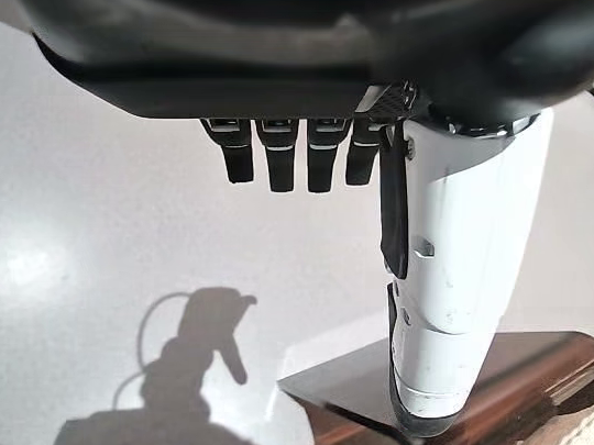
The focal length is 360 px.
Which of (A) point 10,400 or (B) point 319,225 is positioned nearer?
(A) point 10,400

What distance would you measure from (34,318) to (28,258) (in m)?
0.104

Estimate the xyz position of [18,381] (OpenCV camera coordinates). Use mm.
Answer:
(-433, 247, 569)

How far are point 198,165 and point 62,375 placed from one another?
0.436 meters

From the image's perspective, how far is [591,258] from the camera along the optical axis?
102.7cm

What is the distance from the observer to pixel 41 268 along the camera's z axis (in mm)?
628

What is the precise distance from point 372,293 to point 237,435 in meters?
0.359

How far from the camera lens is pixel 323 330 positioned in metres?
0.699

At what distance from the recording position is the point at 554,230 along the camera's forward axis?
1021 millimetres

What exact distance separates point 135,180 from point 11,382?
38.3 centimetres

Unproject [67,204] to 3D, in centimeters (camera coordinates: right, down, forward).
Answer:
(-42.5, -3.3, 67.2)

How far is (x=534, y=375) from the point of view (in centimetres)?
36.9

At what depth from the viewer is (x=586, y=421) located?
29.9 cm

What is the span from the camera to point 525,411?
0.344 meters

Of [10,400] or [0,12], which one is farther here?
[0,12]

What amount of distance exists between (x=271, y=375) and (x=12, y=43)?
0.859 metres

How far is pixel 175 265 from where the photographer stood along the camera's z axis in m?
0.677

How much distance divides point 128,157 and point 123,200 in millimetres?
94

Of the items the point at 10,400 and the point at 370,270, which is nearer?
the point at 10,400

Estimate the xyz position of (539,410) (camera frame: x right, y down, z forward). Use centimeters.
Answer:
(24.0, 18.6, 35.2)

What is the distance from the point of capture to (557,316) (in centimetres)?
92.5
